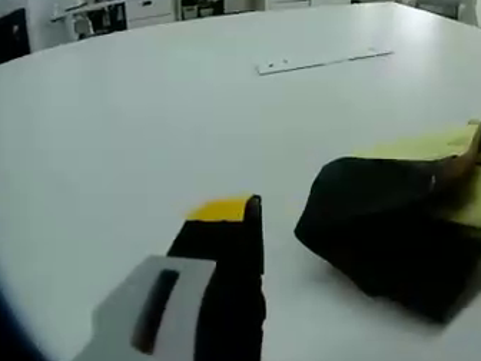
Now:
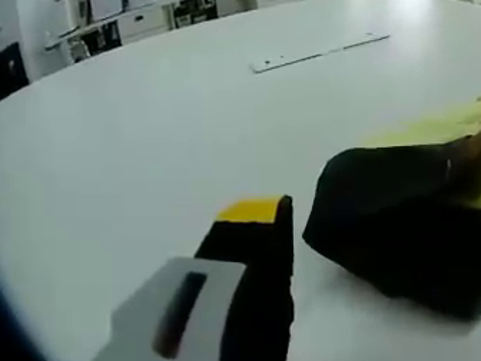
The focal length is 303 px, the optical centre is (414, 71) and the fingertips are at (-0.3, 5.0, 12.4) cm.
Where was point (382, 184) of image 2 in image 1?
[374, 192]
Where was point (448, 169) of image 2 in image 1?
[432, 184]
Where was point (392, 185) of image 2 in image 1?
[382, 194]
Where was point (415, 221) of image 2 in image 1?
[400, 228]
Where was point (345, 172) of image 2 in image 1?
[338, 178]
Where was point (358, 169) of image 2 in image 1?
[350, 176]
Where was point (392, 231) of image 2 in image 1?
[379, 235]
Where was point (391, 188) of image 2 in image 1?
[381, 196]
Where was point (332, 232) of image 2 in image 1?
[323, 232]
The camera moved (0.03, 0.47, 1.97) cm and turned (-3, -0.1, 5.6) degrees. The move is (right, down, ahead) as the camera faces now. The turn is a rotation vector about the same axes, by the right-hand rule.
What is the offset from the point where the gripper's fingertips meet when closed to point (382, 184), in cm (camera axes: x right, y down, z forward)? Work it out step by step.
Match in image 1: (374, 192)
Lens distortion: small
Corrected for the turn = (374, 192) rotated by (3, 0.1, -5.6) degrees = (386, 177)
Shift in y = 177 - 184 = -7 px, too small to triangulate
Estimated depth ≈ 17.3 cm
Right of the camera ≈ -1.9 cm
Down from the camera ≈ 6.8 cm
Offset = (right, down, depth) - fingertips = (-1.9, 6.8, 17.3) - (-0.3, 5.0, 12.4) = (-1.6, 1.8, 4.9) cm
Would closing now pinch that exact spot? no
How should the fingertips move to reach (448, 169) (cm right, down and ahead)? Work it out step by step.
Match in image 1: (432, 184)
Lens distortion: small
Corrected for the turn = (432, 184) rotated by (3, 0.1, -5.6) degrees = (442, 164)
Shift in x = 442 - 448 = -6 px, too small to triangulate
Estimated depth ≈ 17.3 cm
Right of the camera ≈ 2.1 cm
Down from the camera ≈ 5.9 cm
Offset = (right, down, depth) - fingertips = (2.1, 5.9, 17.3) - (-0.3, 5.0, 12.4) = (2.4, 0.9, 4.9) cm
Would closing now pinch that exact spot? no
